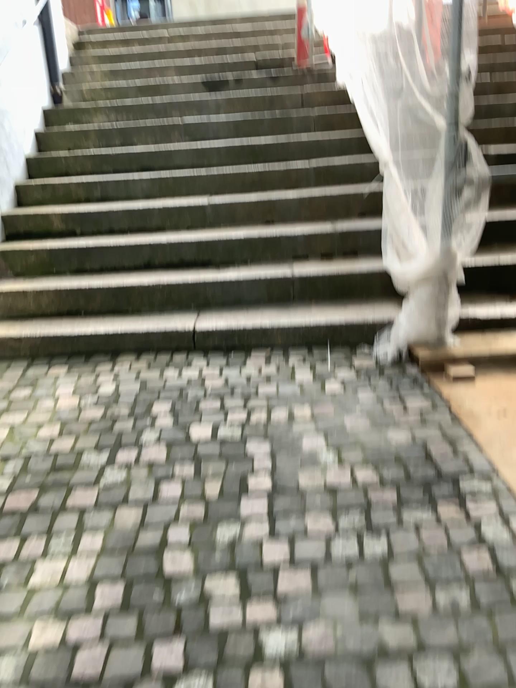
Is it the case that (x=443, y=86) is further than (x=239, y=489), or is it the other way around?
(x=443, y=86)

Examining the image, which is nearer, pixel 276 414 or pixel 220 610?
pixel 220 610

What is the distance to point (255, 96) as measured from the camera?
482 centimetres

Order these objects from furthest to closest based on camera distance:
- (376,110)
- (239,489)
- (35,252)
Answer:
(376,110) → (35,252) → (239,489)

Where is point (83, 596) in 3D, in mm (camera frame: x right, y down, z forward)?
(-486, 729, 1603)

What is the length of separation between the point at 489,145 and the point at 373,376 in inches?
93.8

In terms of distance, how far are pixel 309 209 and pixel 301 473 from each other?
2.12 metres

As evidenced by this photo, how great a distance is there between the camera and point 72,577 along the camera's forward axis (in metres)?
1.67

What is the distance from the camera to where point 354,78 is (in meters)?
4.05

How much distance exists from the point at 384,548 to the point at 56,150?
12.4 ft

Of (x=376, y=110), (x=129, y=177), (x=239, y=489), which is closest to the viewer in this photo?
(x=239, y=489)

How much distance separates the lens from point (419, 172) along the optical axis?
2.73 metres

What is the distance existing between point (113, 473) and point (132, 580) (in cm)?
51

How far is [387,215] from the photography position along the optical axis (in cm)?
338

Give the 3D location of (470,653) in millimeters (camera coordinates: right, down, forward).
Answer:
(520, 772, 1395)

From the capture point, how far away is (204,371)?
2715 mm

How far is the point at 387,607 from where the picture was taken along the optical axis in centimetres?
152

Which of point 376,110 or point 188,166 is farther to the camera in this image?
point 188,166

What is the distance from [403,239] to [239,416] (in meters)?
1.45

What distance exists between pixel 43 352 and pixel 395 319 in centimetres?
180

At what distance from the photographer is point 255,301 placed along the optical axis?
3141mm

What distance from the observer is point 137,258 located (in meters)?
3.45

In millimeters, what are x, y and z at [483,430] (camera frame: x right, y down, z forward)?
(839, 346, 2115)
